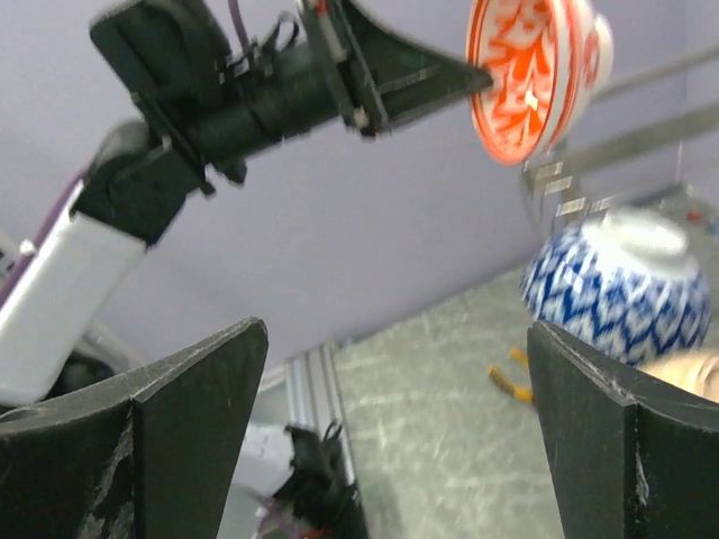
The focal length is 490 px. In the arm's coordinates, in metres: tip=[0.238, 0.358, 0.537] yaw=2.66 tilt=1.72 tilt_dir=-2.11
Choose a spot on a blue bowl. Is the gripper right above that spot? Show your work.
Blue bowl: at (616, 285)
Spot straight below the gripper: below the image
Offset right in the image ≈ 0.086 m
Offset up in the image ≈ 0.091 m
Image right, in the arm's axes = (cos(yaw), sin(yaw)) = (cos(2.66), sin(2.66)) = (-0.886, 0.463)
Image up, in the arm's axes = (-sin(yaw), cos(yaw)) = (-0.463, -0.886)
Move = offset right × image right + offset up × image up = 0.086 × (-0.886, 0.463) + 0.091 × (-0.463, -0.886) = (-0.118, -0.041) m
Goal = tip + move = (0.238, 0.358) + (-0.118, -0.041) = (0.120, 0.317) m
Length of the move = √((-0.118)² + (-0.041)²) = 0.125 m
Lined up (within 0.02 m)? 0.125 ≥ 0.02, so no
